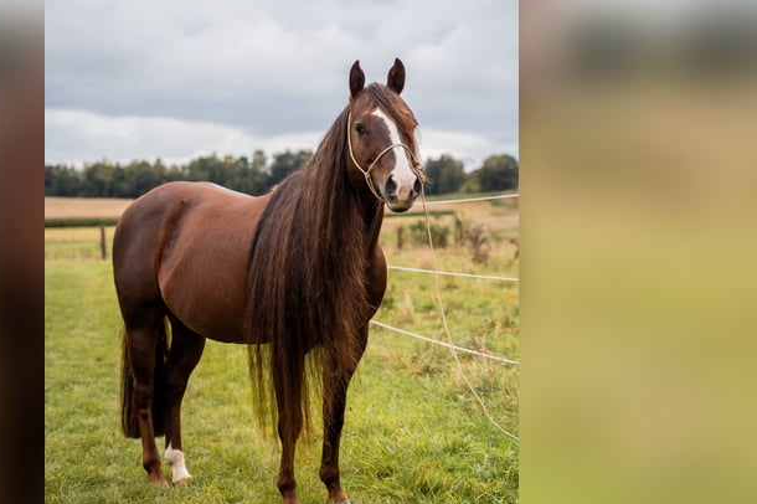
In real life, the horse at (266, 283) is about two hundred twenty-five centimetres long.
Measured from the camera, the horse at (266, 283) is three hundred forty-three centimetres away.
